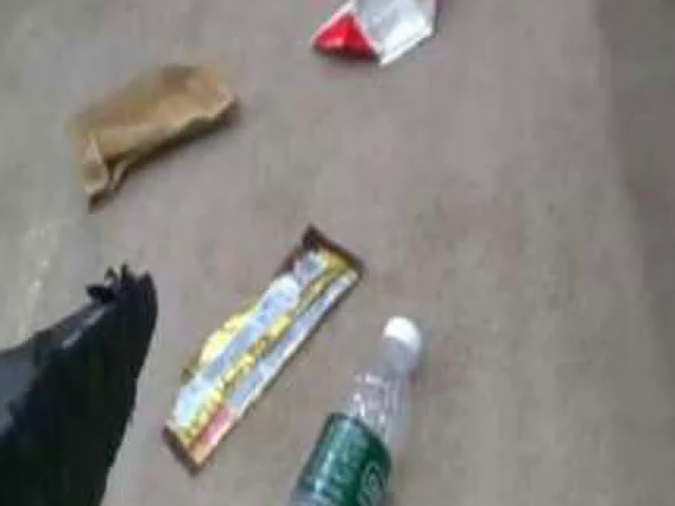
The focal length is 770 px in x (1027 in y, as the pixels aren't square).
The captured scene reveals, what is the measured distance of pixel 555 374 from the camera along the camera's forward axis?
2.021ft

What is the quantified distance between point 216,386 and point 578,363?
31.2cm

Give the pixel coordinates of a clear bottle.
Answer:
[354, 461]

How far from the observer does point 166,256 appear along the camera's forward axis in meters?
0.801

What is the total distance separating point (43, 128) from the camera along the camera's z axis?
38.39 inches

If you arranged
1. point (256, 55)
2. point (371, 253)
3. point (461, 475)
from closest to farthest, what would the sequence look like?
point (461, 475) < point (371, 253) < point (256, 55)

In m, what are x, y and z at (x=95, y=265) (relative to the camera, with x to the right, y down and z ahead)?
(-0.245, 0.011, 0.815)

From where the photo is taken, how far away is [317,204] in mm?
789

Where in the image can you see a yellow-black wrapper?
(257, 352)

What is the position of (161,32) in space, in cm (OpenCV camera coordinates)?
(-22.4, -21.4, 103.4)

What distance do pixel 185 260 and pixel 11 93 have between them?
15.43 inches

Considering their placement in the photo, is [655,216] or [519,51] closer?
[655,216]

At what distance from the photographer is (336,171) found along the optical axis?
0.809 metres

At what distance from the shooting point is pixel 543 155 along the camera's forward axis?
75.3 centimetres

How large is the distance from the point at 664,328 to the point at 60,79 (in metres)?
0.776

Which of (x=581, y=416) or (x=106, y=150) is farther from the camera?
(x=106, y=150)

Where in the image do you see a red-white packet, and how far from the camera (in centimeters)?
[379, 11], 89.5 centimeters

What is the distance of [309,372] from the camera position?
67.9 cm

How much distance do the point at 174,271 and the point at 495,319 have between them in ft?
1.071

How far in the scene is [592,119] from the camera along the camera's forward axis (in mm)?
764
